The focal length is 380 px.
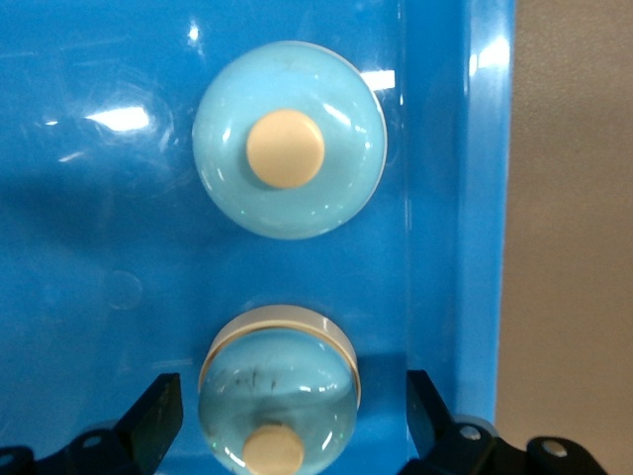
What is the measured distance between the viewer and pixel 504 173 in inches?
4.45

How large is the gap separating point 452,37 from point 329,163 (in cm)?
5.1

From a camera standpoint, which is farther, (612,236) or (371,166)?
(612,236)

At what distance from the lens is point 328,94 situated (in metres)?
0.104

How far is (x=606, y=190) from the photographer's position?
147 millimetres

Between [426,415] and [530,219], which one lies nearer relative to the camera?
[426,415]

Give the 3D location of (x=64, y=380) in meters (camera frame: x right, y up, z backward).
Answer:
(-0.109, -0.060, -0.162)

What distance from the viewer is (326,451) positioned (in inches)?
5.17

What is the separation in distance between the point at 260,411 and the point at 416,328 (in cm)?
6.7

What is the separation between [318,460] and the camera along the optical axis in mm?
131

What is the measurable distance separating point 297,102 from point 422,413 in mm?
103

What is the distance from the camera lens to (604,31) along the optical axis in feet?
0.435

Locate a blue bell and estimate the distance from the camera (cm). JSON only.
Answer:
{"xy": [279, 381], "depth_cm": 12.7}

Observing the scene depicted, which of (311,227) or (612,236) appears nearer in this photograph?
(311,227)

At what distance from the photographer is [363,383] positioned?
16.3 centimetres

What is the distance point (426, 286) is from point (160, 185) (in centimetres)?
10.5

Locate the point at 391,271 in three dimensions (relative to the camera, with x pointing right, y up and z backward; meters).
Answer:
(0.028, -0.013, -0.150)

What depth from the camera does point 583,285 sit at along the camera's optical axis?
15.6cm
